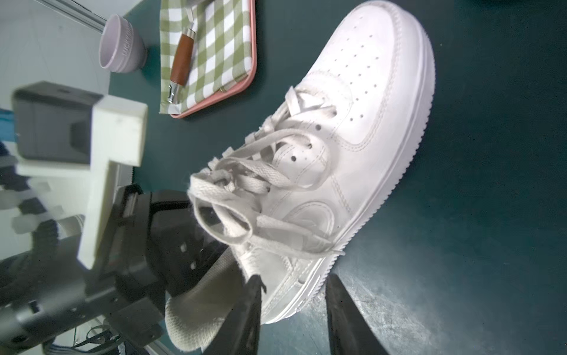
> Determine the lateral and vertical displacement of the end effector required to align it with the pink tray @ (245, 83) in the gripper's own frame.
Left by 6.0 cm; up by 7.0 cm.
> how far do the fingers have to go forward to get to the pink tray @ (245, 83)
24.1 cm.
